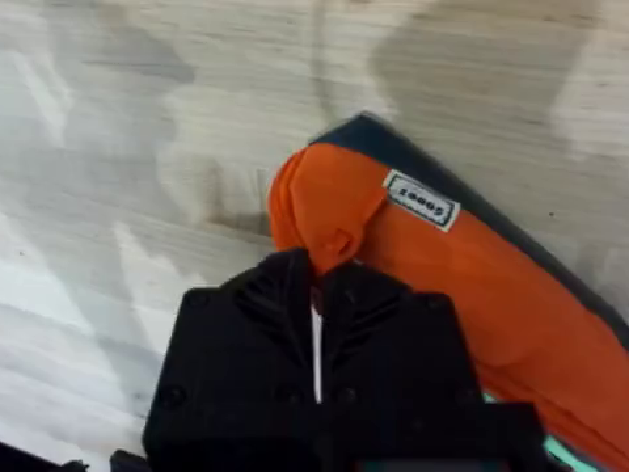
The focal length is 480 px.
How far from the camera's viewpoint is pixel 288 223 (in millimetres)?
208

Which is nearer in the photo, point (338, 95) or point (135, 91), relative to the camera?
point (338, 95)

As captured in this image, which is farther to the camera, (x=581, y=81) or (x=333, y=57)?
(x=333, y=57)

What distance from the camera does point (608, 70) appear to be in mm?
216

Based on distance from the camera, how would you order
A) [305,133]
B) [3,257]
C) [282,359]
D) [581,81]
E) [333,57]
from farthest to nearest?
1. [3,257]
2. [305,133]
3. [333,57]
4. [581,81]
5. [282,359]

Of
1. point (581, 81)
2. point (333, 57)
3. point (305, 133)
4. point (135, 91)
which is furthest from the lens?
point (135, 91)

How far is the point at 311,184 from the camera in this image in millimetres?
219

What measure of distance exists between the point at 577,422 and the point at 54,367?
1.460 ft

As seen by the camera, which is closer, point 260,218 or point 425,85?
point 425,85

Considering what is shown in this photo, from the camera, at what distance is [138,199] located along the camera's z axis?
1.101 feet

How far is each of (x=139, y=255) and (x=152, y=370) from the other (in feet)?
0.389

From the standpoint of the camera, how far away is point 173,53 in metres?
0.277

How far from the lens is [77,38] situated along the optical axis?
29.2 cm

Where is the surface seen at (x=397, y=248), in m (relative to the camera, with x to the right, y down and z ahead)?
(0.036, 0.005, 0.206)

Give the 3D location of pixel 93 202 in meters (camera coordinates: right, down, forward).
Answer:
(-0.161, -0.024, 0.349)

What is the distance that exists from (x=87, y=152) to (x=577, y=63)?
30.0 cm

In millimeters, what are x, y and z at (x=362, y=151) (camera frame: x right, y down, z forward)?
(24, -42, 240)

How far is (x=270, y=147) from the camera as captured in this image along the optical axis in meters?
0.286

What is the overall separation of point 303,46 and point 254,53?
0.028 metres

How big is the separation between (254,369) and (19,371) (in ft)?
1.491

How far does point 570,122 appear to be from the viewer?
0.231 metres

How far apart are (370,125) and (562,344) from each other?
0.138 metres

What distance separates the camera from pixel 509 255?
20.9 centimetres
